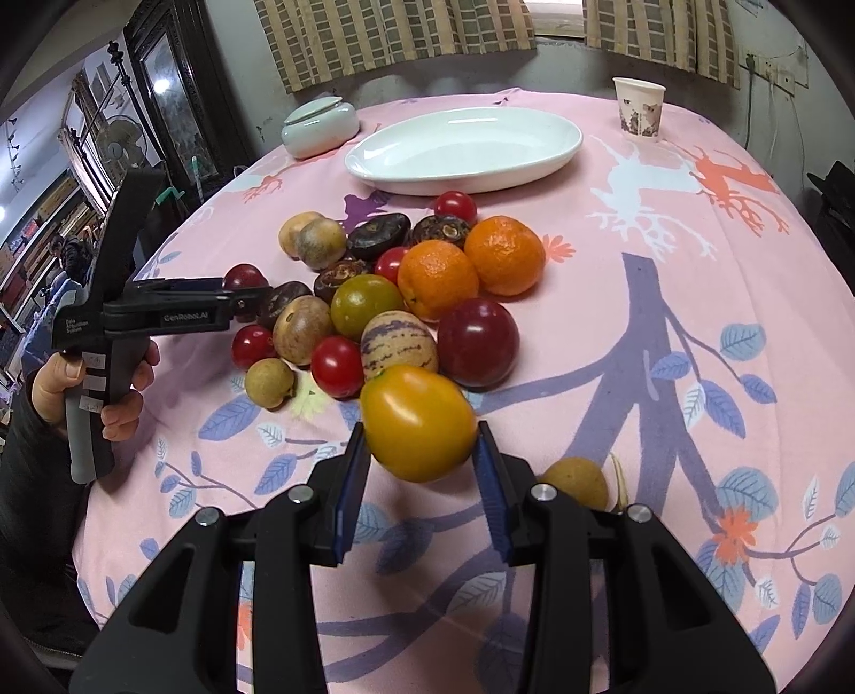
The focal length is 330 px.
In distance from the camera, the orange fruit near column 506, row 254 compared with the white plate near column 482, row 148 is closer.
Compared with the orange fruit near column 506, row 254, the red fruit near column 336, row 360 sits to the left in the photo.
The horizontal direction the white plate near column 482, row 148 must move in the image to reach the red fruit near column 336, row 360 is left.
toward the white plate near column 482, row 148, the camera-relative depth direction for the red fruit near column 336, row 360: farther
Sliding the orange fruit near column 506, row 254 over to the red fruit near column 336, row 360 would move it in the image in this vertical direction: down.
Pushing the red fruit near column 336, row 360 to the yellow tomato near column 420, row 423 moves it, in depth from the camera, closer
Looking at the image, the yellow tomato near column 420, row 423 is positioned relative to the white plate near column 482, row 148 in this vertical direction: down.
